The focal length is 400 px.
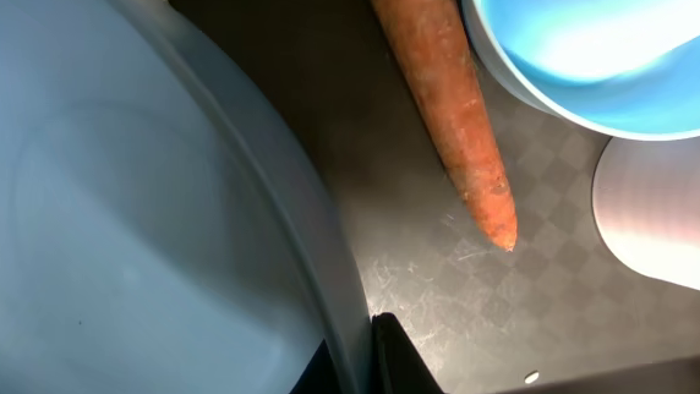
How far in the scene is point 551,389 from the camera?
0.575ft

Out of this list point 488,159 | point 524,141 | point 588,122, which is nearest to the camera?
point 588,122

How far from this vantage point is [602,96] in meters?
0.15

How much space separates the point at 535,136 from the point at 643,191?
4.4 cm

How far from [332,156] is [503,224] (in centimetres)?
7.3

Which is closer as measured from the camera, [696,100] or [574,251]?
[696,100]

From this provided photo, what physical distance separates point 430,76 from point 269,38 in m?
0.07

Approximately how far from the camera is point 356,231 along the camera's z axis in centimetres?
16.7

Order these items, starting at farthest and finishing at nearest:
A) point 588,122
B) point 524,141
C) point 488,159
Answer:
point 524,141
point 488,159
point 588,122

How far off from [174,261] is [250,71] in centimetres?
8.0

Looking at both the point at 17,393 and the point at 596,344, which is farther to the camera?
the point at 596,344

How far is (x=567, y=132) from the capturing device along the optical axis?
0.535 ft

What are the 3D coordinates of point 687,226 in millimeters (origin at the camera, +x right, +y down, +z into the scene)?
(110, 10, 125)

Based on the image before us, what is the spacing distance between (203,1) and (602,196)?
182mm

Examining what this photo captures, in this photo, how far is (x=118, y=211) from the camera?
13.0cm

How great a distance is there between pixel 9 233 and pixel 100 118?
0.06 meters

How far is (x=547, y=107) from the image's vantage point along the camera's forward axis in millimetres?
121

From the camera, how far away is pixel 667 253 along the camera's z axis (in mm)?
137

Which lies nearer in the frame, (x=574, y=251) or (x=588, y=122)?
(x=588, y=122)

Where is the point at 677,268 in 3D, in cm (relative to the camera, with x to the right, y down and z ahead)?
(11.7, 2.6, 13.7)

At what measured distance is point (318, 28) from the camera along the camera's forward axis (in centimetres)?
15.9

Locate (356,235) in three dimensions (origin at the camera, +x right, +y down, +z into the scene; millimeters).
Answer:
(3, 16, 168)

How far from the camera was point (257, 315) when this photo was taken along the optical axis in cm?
12.7
